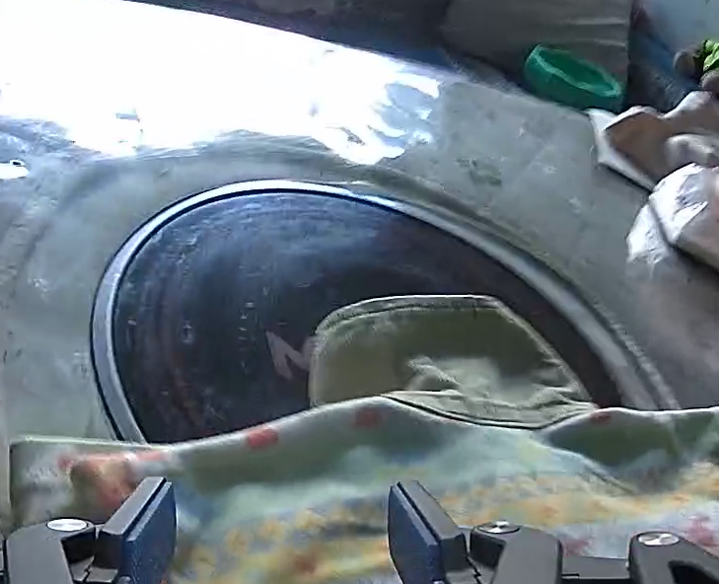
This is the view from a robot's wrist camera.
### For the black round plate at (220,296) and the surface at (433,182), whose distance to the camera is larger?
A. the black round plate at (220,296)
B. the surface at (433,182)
B. the surface at (433,182)

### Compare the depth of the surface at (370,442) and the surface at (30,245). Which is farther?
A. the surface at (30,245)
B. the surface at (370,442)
A. the surface at (30,245)

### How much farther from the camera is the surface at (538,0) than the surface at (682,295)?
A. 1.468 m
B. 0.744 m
A. 1.468 m

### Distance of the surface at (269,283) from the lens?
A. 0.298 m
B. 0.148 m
A. 0.298 m

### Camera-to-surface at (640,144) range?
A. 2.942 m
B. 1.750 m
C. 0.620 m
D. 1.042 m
C. 0.620 m

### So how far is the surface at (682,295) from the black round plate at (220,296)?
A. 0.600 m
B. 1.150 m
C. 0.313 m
C. 0.313 m

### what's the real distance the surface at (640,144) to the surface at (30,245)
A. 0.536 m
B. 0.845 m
A. 0.536 m

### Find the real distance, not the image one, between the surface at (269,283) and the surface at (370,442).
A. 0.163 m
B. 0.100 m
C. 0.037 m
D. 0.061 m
B. 0.100 m

